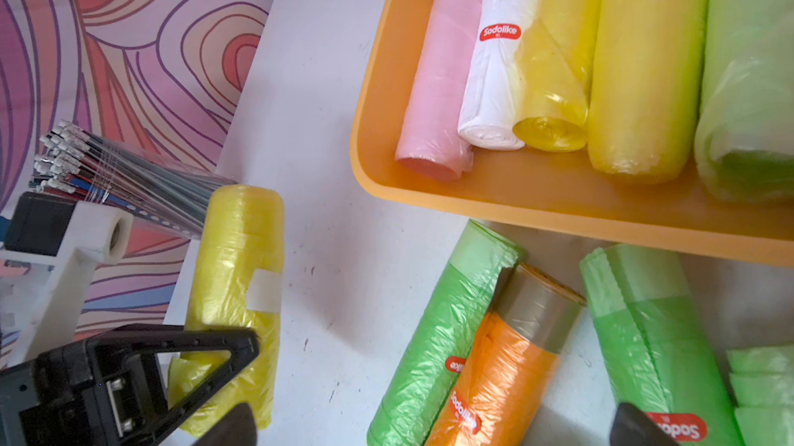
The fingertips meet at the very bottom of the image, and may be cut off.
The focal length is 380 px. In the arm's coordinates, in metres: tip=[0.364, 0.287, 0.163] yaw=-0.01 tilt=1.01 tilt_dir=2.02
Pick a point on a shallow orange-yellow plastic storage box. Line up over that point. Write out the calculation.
Shallow orange-yellow plastic storage box: at (536, 189)
Going straight down, the gripper lands at: (593, 403)
Offset right in the picture ≈ -0.016 m
Offset up in the picture ≈ 0.121 m
Picture right, in the arm's axes = (cos(yaw), sin(yaw)) = (cos(-0.01), sin(-0.01)) = (1.000, -0.010)
Picture up, in the arm's axes = (-sin(yaw), cos(yaw)) = (0.010, 1.000)
Move = offset right × picture right + offset up × picture up = -0.016 × (1.000, -0.010) + 0.121 × (0.010, 1.000) = (-0.015, 0.121) m
Goal = tip + move = (0.364, 0.287) + (-0.015, 0.121) = (0.349, 0.408) m
Length of the move = √((-0.015)² + 0.121²) = 0.122 m
Lined up before the move (within 0.02 m)? 0.122 ≥ 0.02, so no
